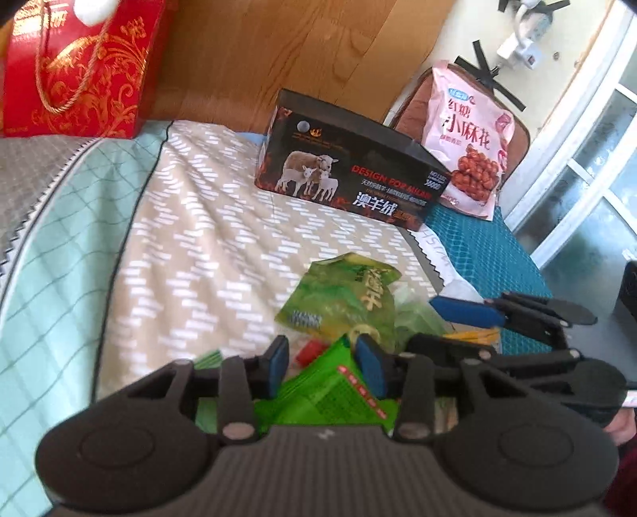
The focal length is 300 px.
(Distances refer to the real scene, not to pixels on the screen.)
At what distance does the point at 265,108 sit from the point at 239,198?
22.0cm

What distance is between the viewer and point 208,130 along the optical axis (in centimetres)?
30.5

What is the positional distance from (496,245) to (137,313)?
494mm

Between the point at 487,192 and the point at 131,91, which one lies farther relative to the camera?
the point at 487,192

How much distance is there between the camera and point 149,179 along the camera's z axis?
0.215 m

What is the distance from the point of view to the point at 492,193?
46.2 centimetres

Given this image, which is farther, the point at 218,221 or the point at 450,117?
the point at 450,117

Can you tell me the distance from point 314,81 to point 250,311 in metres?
0.364

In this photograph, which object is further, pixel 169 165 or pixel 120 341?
pixel 169 165

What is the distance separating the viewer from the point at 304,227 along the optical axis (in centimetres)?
25.8

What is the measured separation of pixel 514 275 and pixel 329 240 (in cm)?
31.9

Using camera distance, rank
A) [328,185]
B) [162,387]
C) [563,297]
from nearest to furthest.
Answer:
[162,387]
[328,185]
[563,297]

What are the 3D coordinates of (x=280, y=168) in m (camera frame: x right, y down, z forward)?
(-0.043, -0.098, 0.265)

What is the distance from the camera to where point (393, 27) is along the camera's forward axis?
0.999 ft

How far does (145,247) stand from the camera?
6.68 inches

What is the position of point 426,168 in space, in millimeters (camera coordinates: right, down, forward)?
(106, -111, 286)

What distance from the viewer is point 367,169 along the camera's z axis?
0.279 meters

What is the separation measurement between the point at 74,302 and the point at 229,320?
0.093 metres

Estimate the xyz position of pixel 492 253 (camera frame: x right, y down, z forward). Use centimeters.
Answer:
(25.5, -3.0, 40.4)

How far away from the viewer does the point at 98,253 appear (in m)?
0.141

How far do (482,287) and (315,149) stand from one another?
0.243 meters

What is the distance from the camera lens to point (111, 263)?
5.87 inches

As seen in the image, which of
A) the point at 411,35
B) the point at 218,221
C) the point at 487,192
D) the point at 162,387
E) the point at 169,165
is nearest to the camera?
the point at 162,387
